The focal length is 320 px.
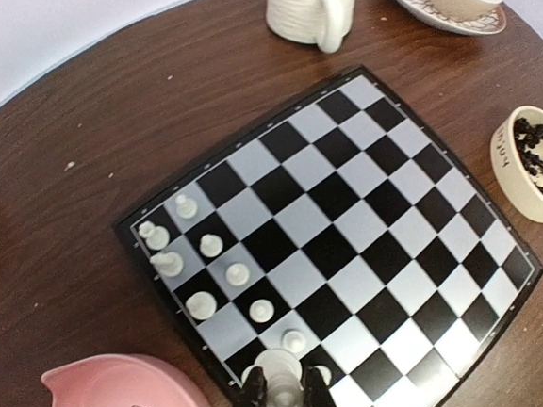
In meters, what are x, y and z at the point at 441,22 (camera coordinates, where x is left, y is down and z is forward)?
(-0.205, -0.225, 0.307)

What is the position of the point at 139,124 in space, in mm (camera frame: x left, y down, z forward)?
(132, -80, 294)

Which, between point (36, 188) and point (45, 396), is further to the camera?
point (36, 188)

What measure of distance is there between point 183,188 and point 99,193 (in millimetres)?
92

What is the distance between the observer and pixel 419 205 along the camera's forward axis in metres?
0.243

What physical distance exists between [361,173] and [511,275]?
16.7 centimetres

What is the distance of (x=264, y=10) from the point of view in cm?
35.7

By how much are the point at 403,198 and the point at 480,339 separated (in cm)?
13.7

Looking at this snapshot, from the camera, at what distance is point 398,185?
250 millimetres

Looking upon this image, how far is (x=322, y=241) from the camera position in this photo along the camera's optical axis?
0.234 m

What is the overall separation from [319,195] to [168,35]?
0.280m

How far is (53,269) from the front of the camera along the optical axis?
24.3 centimetres

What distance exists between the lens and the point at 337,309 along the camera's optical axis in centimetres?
21.6

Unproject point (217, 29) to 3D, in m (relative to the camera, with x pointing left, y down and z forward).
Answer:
(0.067, -0.212, 0.345)

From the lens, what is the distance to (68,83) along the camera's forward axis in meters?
0.324

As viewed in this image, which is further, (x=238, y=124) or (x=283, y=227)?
(x=238, y=124)

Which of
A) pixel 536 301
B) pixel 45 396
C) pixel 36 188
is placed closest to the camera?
pixel 45 396

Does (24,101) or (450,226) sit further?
(24,101)

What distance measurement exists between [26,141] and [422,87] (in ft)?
1.509

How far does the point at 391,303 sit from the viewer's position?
0.709ft

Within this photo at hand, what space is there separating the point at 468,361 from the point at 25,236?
42.0cm

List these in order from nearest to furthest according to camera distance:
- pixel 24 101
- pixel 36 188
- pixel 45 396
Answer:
pixel 45 396, pixel 36 188, pixel 24 101

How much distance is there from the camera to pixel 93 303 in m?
0.233
